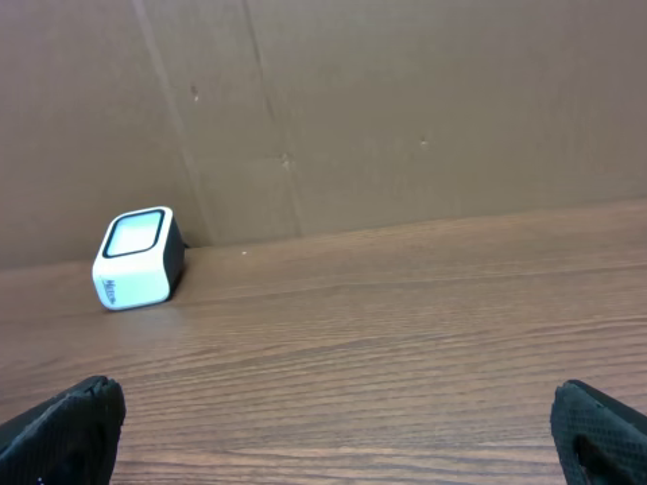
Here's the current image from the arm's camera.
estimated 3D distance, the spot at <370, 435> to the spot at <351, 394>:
45 mm.
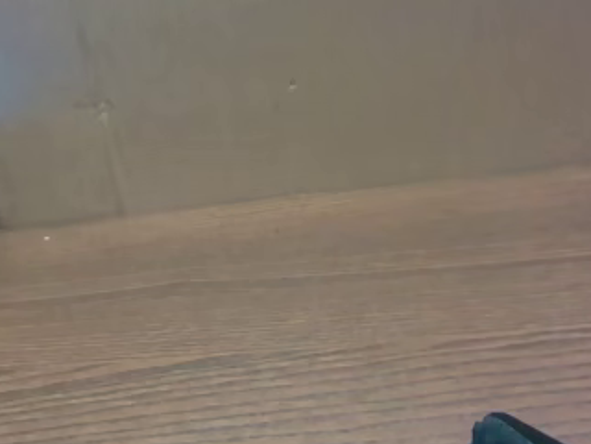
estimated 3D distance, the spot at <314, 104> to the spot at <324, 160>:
58 mm.
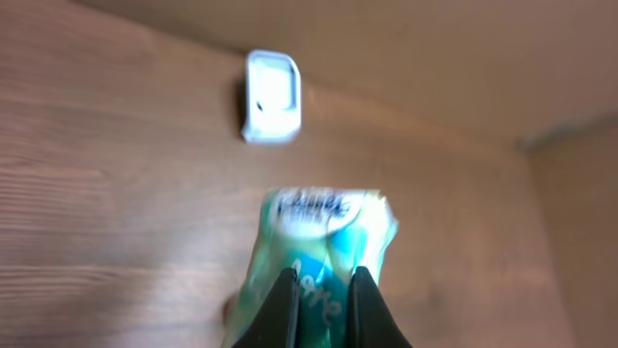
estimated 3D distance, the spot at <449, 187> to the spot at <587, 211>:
448 mm.
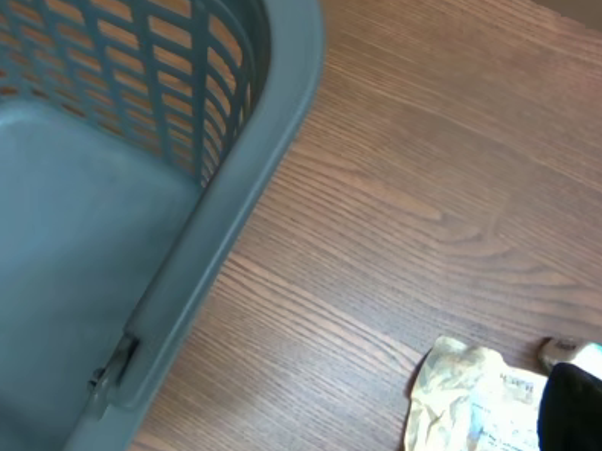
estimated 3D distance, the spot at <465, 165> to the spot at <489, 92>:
82 mm.
